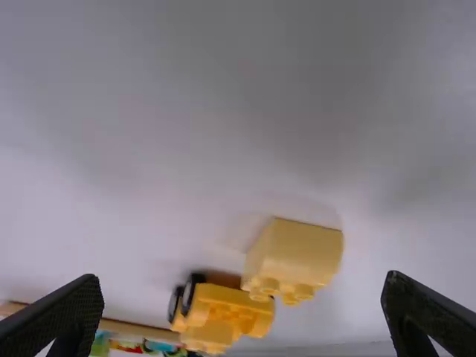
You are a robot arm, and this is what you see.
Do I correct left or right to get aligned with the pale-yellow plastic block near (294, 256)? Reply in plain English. For the pale-yellow plastic block near (294, 256), it's right.
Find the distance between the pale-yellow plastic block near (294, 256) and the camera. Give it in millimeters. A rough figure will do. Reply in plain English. It's about 117 mm away.
